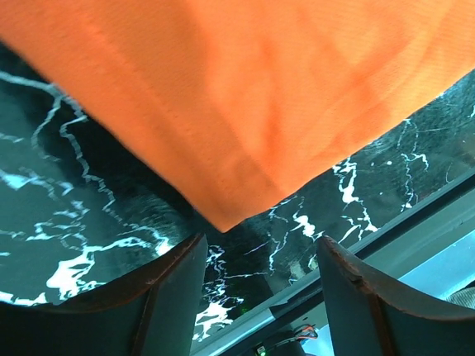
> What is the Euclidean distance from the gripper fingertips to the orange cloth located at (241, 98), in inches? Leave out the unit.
2.7
